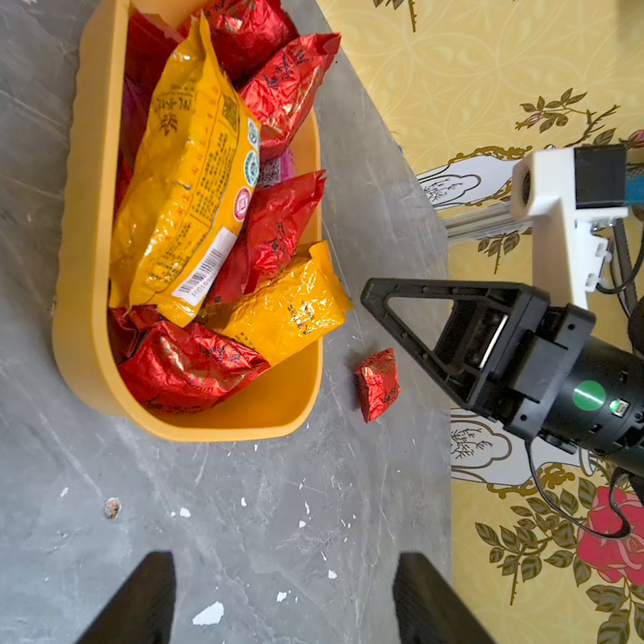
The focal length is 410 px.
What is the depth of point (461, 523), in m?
0.75
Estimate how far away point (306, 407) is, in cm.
26.3
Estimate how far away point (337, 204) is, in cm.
46.8
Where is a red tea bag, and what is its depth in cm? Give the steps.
Pixel: (277, 96)
Opposite edges: (259, 70), (312, 104)
Span in pixels = √((312 - 259)² + (104 - 70)²) = 63 px
Actual span ≈ 3.5 cm
Distance = focal length × actual span / span in pixels = 410 × 3.5 / 63 = 22.8 cm
